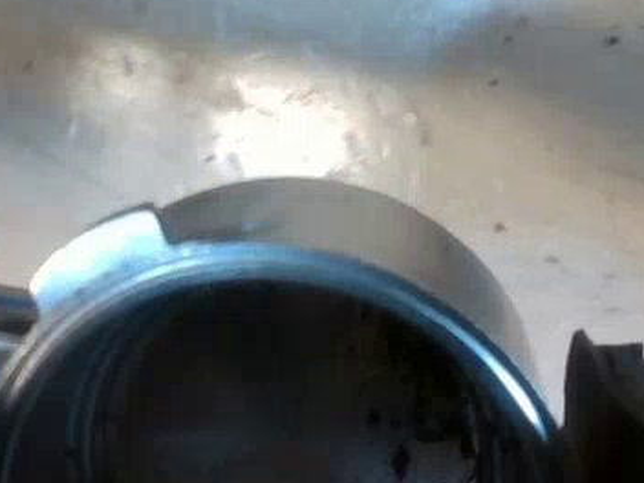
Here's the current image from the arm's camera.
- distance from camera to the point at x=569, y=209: 24.2 cm
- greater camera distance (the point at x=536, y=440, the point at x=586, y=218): The point at x=586, y=218
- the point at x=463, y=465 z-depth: 13.3 cm
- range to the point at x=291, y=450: 13.5 cm
